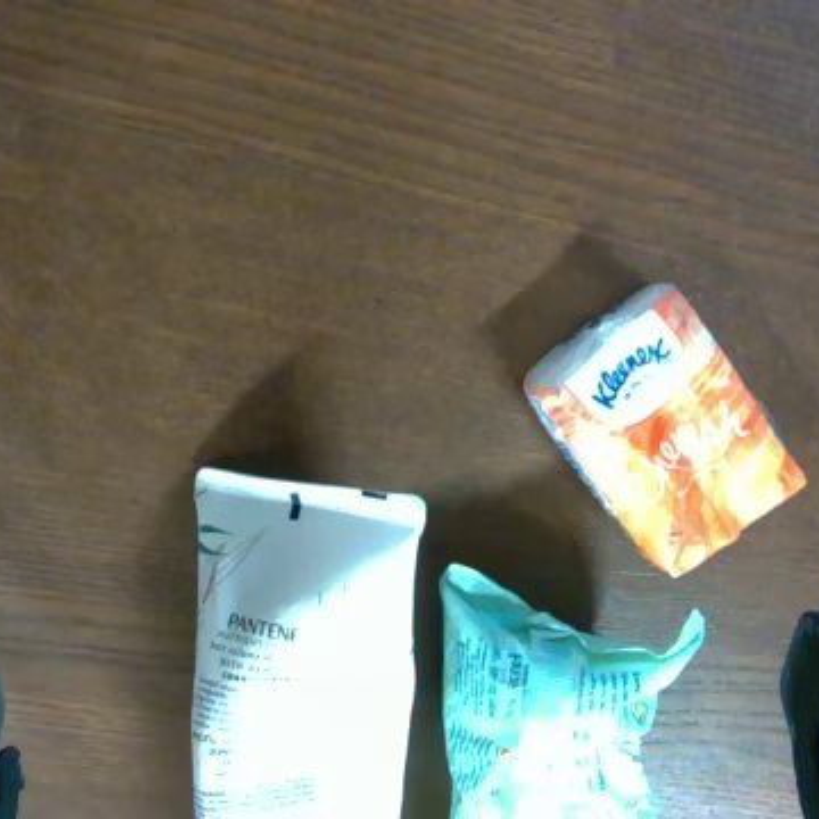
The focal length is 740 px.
### Is the right half of the image free of the pale green pouch?
[1] no [2] yes
1

### If this photo were flipped vertically, top to bottom, would the orange-red pack be on the right or left side of the tube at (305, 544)?
[1] left [2] right
2

### If I tell you to grab whichever is farther right in the image, which do you take, the tube or the orange-red pack?
[1] the orange-red pack [2] the tube
1

### Hit the pale green pouch from its left side, as seen in the image: would it move toward the picture's middle?
[1] no [2] yes
1

